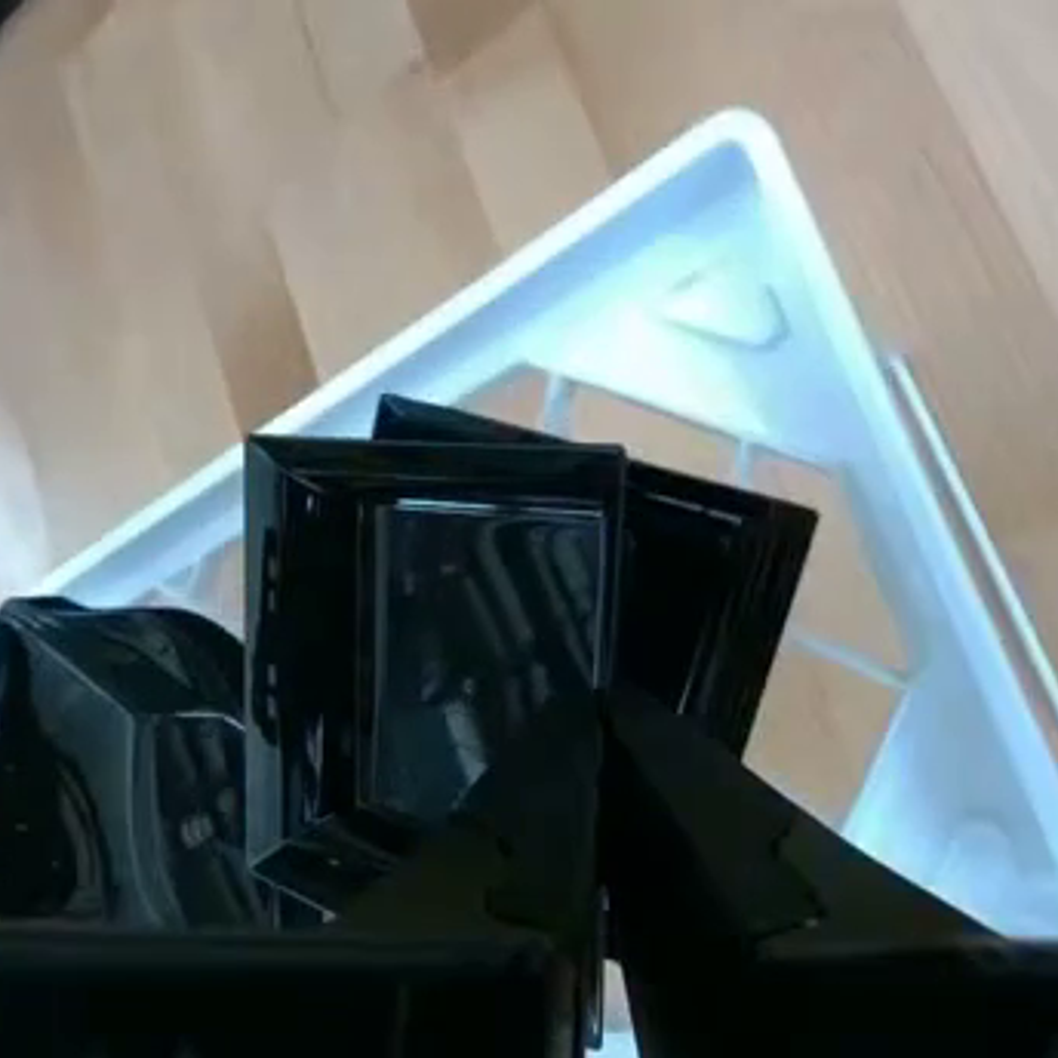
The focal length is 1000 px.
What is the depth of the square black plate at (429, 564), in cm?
12.8
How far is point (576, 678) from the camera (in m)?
0.12
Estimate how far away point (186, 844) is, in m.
0.19
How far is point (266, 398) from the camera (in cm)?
41.4
